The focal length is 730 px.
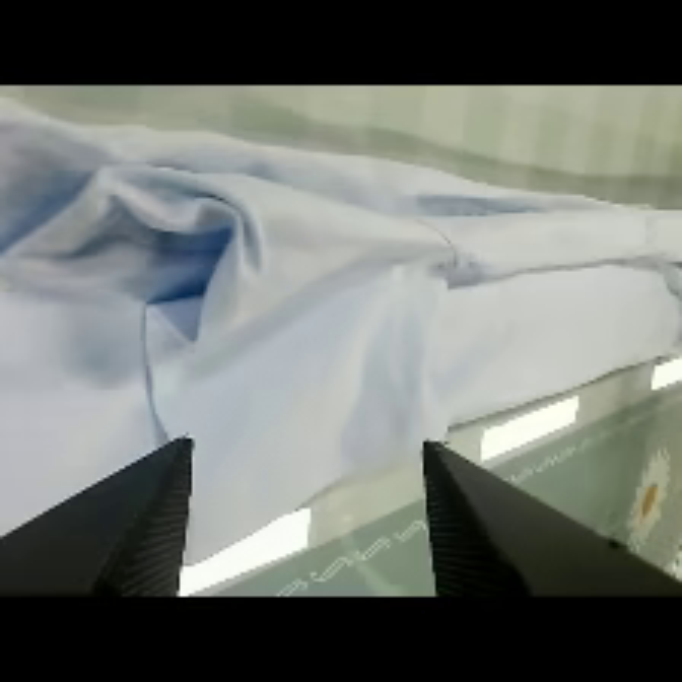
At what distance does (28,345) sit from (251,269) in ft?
0.31

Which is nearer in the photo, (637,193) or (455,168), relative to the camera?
(455,168)

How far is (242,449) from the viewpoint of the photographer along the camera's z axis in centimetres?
31.2

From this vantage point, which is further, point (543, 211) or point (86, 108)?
point (543, 211)

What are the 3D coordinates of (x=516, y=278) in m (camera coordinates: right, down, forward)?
(0.124, -0.047, 0.458)

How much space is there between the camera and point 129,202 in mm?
245

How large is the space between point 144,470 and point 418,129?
28.6 cm

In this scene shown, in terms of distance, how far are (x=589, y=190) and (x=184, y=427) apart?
0.35m

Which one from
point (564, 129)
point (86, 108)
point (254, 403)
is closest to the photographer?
point (86, 108)

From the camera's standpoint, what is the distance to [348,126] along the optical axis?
0.32m

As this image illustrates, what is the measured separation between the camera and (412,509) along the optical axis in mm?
426

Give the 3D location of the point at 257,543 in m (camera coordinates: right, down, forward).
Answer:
(-0.028, 0.087, 0.334)

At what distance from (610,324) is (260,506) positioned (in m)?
0.37

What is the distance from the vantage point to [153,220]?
0.25 metres

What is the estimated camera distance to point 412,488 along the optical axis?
42.0cm

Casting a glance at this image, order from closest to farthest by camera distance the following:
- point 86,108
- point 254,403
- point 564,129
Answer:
point 86,108 < point 254,403 < point 564,129

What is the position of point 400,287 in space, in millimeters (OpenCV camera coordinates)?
(42, -33, 371)

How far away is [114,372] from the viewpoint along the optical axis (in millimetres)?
257

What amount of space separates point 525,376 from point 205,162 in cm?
30.1

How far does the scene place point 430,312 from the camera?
39.6 centimetres

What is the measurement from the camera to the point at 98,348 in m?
0.25

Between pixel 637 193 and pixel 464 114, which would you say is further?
pixel 637 193
